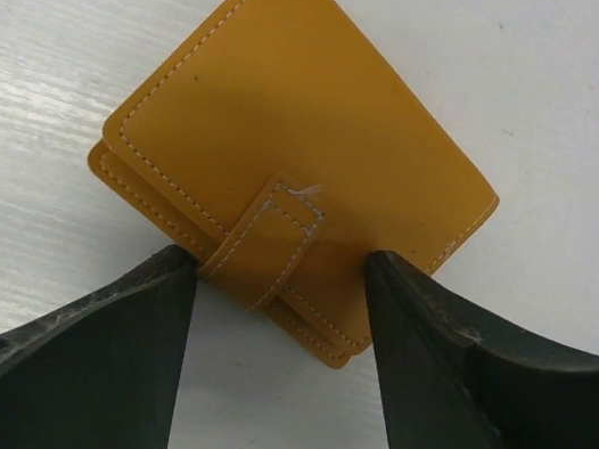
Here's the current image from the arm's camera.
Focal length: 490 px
how far do I still have to push forward to be even with the tan-orange card holder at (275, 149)
[cm] Digits only.
Answer: 1.1
Does the extended centerline of the gripper come within 1 cm of the tan-orange card holder?
Answer: nope
